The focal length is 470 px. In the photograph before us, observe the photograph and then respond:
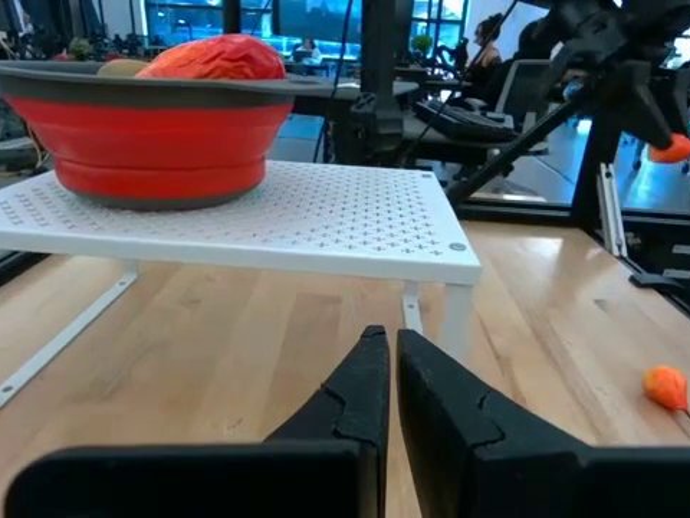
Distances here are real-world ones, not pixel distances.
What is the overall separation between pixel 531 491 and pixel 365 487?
1.6 centimetres

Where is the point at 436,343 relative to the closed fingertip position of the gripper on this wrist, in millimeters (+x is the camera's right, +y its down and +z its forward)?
(72, 56, 313)

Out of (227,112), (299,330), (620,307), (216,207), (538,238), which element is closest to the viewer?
(227,112)

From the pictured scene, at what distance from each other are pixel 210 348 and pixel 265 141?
190mm

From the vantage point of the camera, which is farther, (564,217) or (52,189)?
(564,217)

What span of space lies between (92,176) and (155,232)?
2.20 inches

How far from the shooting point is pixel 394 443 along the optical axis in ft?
1.02

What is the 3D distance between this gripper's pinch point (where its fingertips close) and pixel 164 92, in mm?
198

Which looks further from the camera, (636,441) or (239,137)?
(636,441)

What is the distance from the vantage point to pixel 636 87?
1.327 ft

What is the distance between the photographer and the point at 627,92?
0.41m

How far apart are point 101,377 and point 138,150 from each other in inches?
7.65

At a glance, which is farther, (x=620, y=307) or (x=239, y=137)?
(x=620, y=307)

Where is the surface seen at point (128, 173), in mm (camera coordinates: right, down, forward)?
(-129, -51, 276)

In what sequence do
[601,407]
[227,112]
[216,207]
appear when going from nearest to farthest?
[227,112]
[216,207]
[601,407]

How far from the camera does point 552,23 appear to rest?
0.49 meters

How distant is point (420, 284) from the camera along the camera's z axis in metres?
0.53

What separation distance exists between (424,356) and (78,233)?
24.2 cm

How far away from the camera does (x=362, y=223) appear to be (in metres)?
0.30

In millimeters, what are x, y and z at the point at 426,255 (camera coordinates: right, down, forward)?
(45, -2, 257)

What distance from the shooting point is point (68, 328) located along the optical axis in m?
0.41

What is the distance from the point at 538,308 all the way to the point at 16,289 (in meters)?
0.54

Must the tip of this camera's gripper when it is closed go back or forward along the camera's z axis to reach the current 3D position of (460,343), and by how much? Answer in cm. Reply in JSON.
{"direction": "forward", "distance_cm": 16.5}

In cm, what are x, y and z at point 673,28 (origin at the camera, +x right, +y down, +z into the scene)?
(29.6, -20.8, 41.6)

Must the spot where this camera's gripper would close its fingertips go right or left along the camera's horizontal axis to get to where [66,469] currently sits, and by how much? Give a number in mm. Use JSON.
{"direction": "left", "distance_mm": 32}

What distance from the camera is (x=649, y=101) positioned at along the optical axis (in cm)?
40.1

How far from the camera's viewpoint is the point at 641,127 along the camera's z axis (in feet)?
1.34
